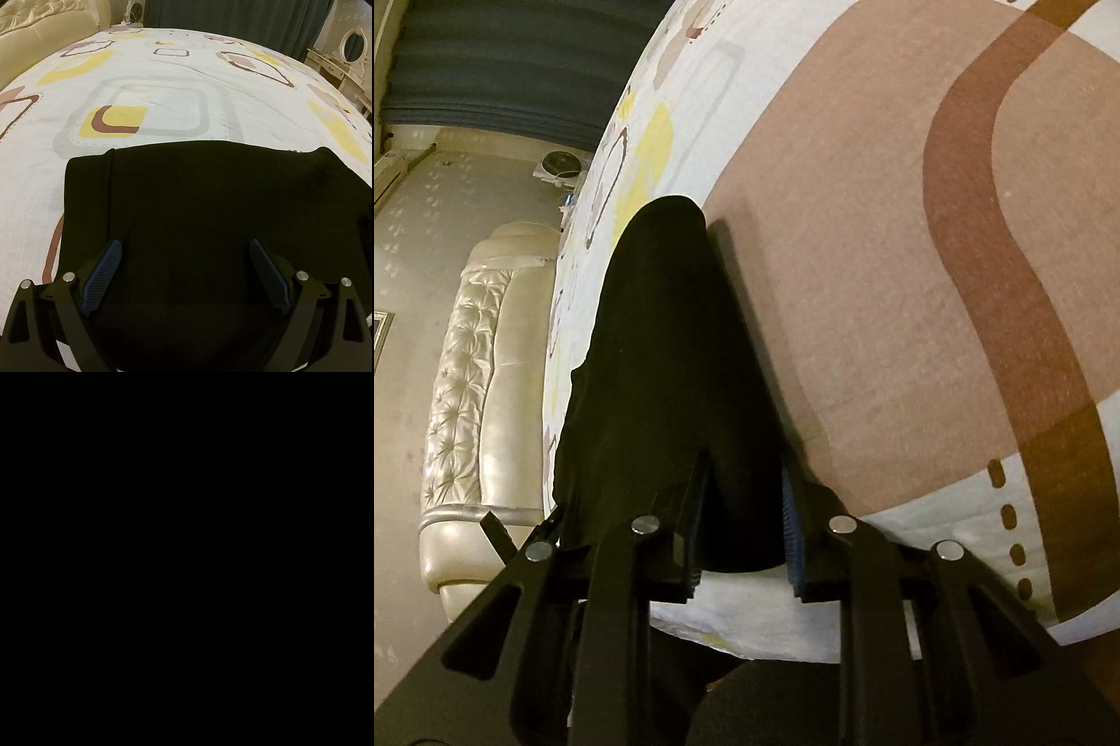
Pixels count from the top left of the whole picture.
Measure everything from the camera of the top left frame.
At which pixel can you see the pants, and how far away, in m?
(211, 206), 0.116 m

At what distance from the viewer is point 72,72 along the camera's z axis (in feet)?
1.031

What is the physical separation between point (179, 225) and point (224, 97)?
0.799 ft

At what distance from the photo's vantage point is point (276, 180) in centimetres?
13.3

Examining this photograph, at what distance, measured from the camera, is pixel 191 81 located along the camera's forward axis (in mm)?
288

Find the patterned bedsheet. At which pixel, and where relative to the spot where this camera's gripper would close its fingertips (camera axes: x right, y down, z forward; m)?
[154,85], offset (-0.054, -0.214, 0.136)

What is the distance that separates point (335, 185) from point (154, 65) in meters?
0.417

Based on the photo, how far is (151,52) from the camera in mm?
411

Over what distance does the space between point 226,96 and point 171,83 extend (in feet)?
0.331

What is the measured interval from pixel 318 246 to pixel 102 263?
157mm

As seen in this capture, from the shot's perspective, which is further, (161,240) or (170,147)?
(170,147)

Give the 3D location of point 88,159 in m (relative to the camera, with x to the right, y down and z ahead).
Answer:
(-0.079, -0.022, 0.124)

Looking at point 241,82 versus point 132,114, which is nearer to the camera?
point 132,114

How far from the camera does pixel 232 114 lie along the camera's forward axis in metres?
0.235

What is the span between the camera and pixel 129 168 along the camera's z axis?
123 mm

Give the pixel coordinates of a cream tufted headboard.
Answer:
[11, 51]

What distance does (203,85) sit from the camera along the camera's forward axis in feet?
0.925

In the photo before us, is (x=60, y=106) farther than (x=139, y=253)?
Yes

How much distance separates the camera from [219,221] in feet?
0.371

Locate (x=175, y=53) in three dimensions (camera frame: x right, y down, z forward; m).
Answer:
(-0.033, -0.399, 0.414)
